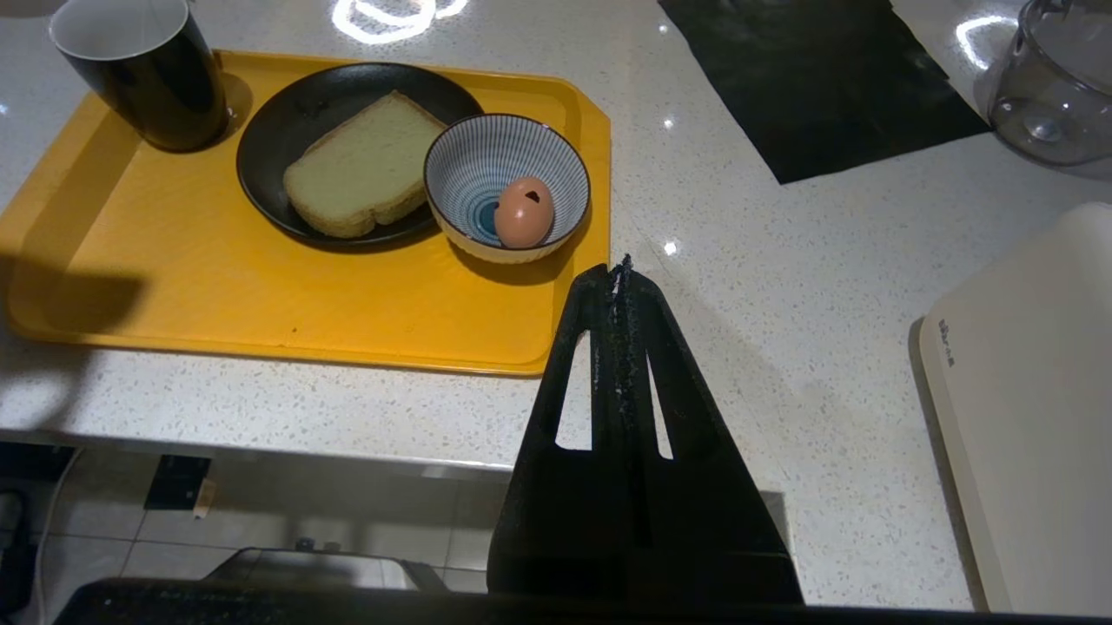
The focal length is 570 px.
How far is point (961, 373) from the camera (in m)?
0.360
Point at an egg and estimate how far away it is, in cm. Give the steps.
Location: (526, 209)
Endpoints: (523, 177), (523, 247)
Apparent span = 247 - 177 = 70 px
Physical span ≈ 5.0 cm
Depth = focal length × physical span / apparent span = 570 × 5.0 / 70 = 40.7 cm
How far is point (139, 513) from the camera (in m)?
1.132
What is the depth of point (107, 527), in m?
1.116
